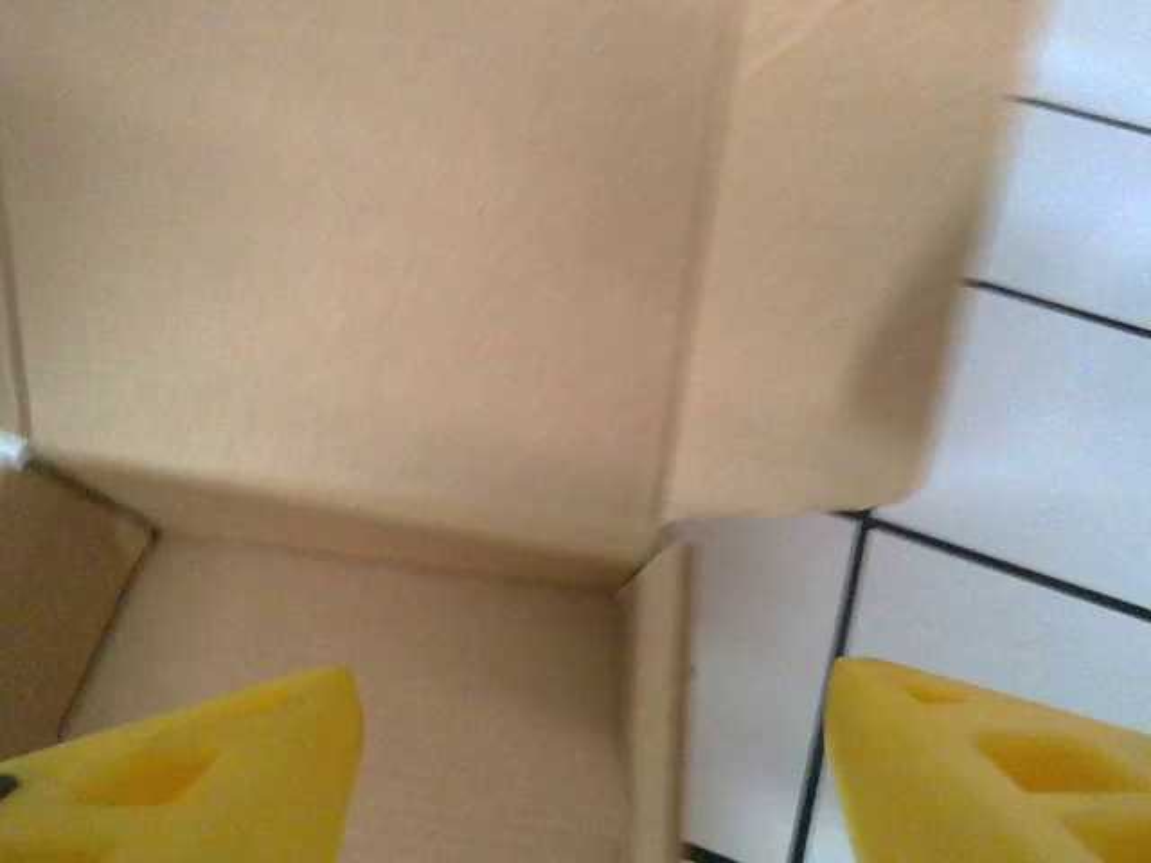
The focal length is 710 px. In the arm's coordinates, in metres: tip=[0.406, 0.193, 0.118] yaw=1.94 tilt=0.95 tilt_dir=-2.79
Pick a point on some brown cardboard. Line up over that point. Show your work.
Brown cardboard: at (69, 552)
Where the gripper would land: (580, 755)
Gap right in the picture ≈ -0.126 m
Gap up in the picture ≈ 0.045 m
Picture right, in the arm's axes = (cos(yaw), sin(yaw)) = (cos(1.94), sin(1.94)) = (-0.361, 0.933)
Picture up, in the arm's axes = (-sin(yaw), cos(yaw)) = (-0.933, -0.361)
Move = gap right · picture right + gap up · picture up = -0.126 · (-0.361, 0.933) + 0.045 · (-0.933, -0.361) = (0.004, -0.134) m
Goal = tip + move = (0.406, 0.193) + (0.004, -0.134) = (0.410, 0.059) m
Distance to move = √(0.004² + (-0.134)²) = 0.134 m
Lined up already (within 0.02 m)? 0.134 ≥ 0.02, so no
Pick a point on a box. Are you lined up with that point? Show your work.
Box: at (473, 295)
Where the gripper would land: (580, 755)
Gap right in the picture ≈ -0.021 m
Gap up in the picture ≈ 0.078 m
Picture right, in the arm's axes = (cos(yaw), sin(yaw)) = (cos(1.94), sin(1.94)) = (-0.361, 0.933)
Picture up, in the arm's axes = (-sin(yaw), cos(yaw)) = (-0.933, -0.361)
Move = gap right · picture right + gap up · picture up = -0.021 · (-0.361, 0.933) + 0.078 · (-0.933, -0.361) = (-0.065, -0.048) m
Goal = tip + move = (0.406, 0.193) + (-0.065, -0.048) = (0.341, 0.145) m
Distance to move = √((-0.065)² + (-0.048)²) = 0.081 m
Lined up (within 0.02 m)? 0.081 ≥ 0.02, so no
